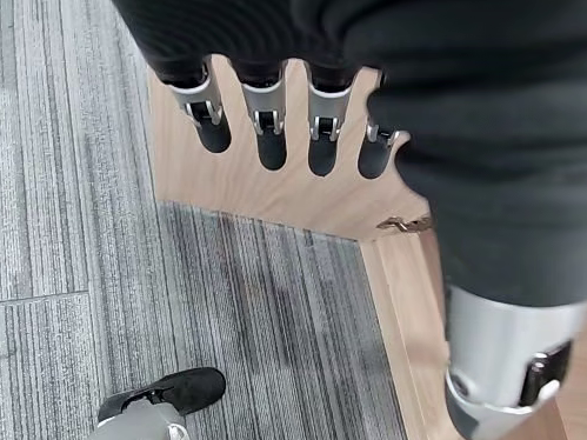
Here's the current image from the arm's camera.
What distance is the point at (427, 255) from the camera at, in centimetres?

About 74.8 centimetres

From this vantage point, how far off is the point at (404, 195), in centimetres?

About 53.9 centimetres

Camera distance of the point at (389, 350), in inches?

About 27.8 inches

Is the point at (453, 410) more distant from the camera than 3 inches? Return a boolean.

True

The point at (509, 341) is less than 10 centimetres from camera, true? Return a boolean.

True

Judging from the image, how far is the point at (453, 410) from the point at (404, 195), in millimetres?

About 471 millimetres

